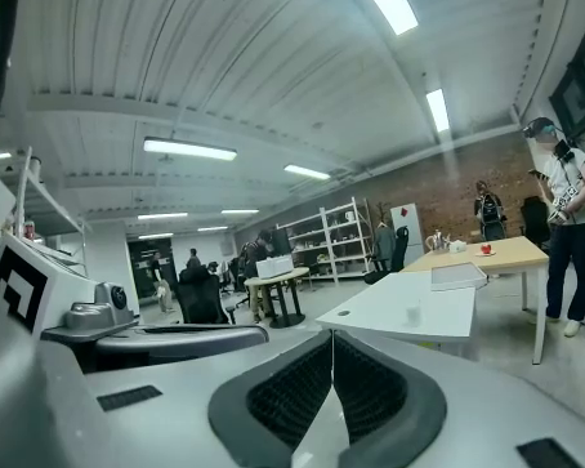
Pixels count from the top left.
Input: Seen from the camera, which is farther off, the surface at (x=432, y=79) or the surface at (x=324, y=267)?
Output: surface at (x=324, y=267)
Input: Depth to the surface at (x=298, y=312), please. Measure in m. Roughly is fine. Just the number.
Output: 3.0
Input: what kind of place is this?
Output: it's an indoor workshop or office-like room with tables, shelves and a brick wall.
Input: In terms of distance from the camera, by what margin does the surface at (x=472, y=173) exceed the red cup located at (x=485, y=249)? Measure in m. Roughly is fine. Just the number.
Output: 1.8
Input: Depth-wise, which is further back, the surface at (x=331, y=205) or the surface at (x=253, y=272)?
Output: surface at (x=331, y=205)
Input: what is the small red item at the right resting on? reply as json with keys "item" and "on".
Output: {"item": "small red item", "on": "wooden-topped table"}
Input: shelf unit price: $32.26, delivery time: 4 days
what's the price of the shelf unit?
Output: $32.26
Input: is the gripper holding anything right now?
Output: no, it doesn't look like it's holding anything.
